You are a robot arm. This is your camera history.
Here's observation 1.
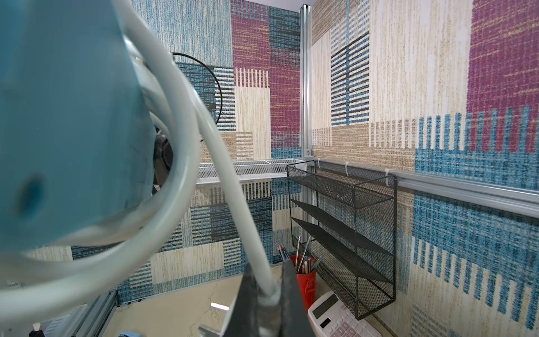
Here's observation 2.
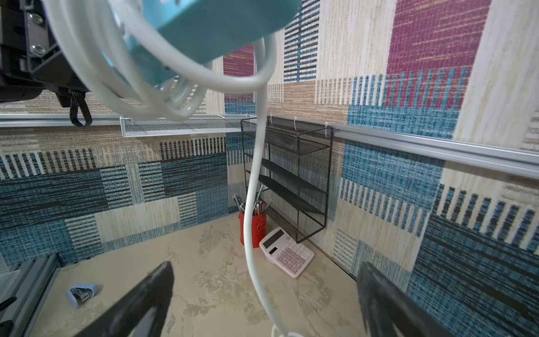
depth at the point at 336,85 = 20.2 inches
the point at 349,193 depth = 21.3 inches
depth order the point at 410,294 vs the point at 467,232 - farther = the point at 410,294
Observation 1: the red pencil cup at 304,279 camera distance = 20.8 inches
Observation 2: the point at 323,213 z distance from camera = 23.6 inches
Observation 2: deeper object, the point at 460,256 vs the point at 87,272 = the point at 87,272
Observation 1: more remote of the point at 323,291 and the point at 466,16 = the point at 323,291
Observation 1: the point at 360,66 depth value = 20.7 inches
